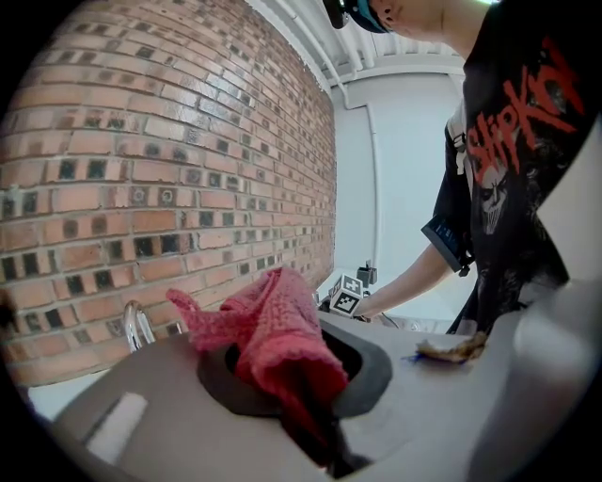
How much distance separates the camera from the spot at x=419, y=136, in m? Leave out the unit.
0.839
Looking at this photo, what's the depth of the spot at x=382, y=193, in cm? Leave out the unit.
108.5
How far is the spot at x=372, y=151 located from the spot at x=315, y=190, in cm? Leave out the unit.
70.7
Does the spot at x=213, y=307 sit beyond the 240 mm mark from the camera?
yes
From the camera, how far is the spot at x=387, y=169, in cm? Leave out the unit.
103.8
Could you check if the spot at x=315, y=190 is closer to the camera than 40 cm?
no
